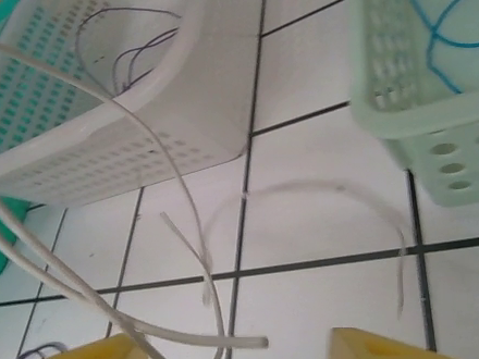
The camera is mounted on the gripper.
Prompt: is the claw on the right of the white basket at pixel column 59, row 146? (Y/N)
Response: Y

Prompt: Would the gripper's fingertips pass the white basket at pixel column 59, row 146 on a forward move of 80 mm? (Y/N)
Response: N

